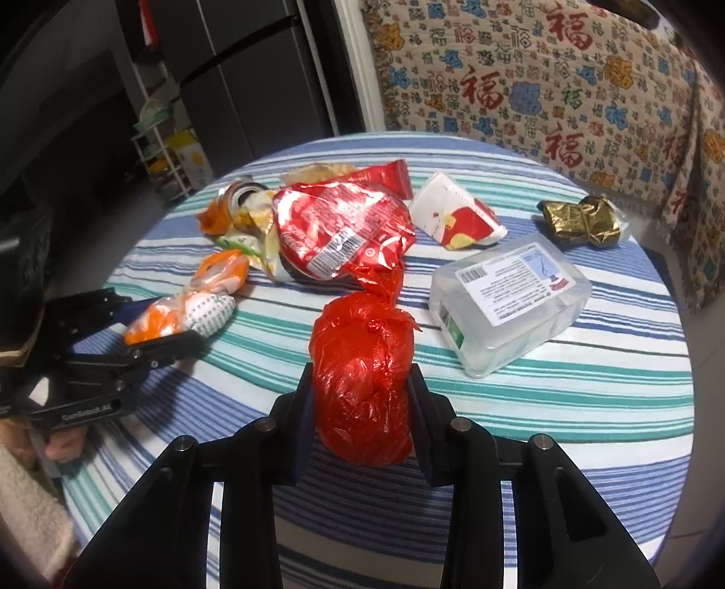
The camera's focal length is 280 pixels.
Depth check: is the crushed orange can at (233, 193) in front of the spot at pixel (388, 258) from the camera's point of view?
nope
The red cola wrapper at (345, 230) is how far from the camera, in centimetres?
approx. 17.4cm
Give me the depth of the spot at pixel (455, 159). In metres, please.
approx. 0.294m
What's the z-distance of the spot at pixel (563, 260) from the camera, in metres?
approx. 0.134m
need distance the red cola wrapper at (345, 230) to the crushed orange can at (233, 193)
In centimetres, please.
approx. 13.7cm
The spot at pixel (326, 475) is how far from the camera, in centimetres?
approx. 11.6cm
